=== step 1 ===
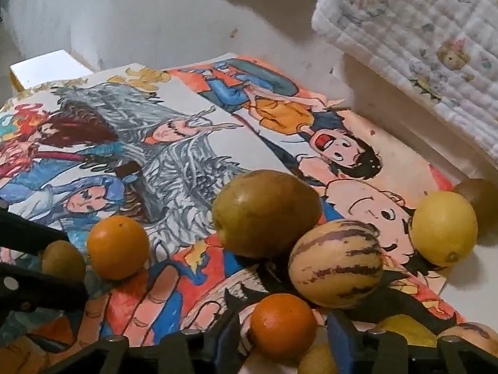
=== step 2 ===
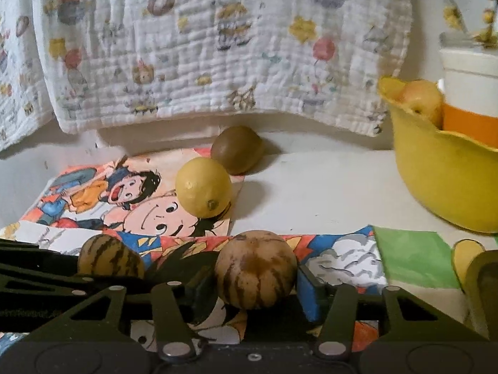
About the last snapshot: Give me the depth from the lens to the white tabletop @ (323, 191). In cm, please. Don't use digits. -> Twenty-six centimetres
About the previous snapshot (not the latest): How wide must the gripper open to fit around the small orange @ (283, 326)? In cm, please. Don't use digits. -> Three centimetres
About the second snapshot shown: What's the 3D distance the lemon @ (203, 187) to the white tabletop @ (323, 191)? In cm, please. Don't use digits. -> Twelve centimetres
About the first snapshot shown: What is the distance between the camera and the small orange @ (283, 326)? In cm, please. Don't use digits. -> Sixteen centimetres
